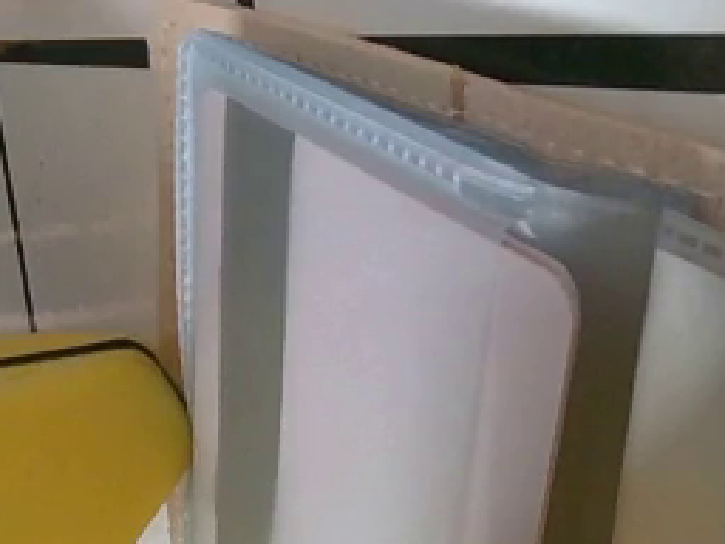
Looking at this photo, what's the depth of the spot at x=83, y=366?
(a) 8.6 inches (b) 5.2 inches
(b)
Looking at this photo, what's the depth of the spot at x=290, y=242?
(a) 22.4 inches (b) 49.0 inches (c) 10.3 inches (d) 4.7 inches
(d)
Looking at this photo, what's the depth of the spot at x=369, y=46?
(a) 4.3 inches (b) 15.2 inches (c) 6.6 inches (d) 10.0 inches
(a)
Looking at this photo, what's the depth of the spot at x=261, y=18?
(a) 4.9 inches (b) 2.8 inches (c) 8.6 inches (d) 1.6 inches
(a)
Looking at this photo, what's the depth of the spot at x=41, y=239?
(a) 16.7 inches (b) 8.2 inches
(b)
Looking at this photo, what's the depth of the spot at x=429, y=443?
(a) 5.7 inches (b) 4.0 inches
(b)
